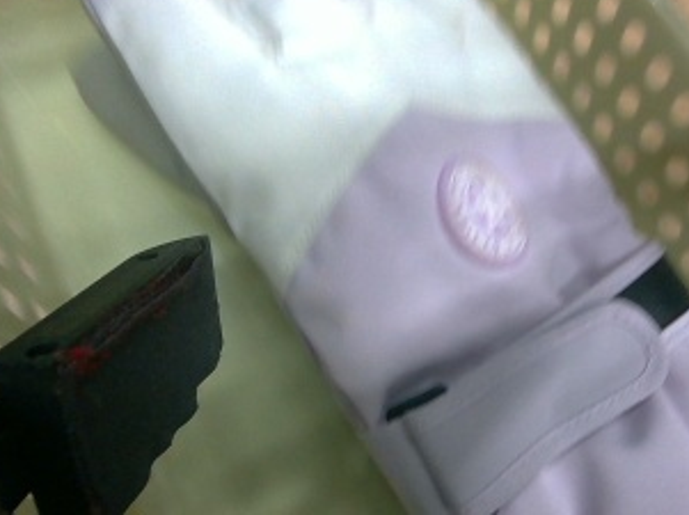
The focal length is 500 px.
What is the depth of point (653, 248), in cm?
14.4
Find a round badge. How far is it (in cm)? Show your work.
Position in the image: (479, 209)
Endpoints: (464, 162), (497, 261)
Size in the image = √((497 - 464)² + (261 - 162)²) = 104 px
True size ≈ 2.6 cm
Depth = focal length · true size / size in the image = 500 · 2.6 / 104 = 12.5 cm
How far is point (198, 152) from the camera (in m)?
0.122
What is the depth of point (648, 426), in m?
0.119
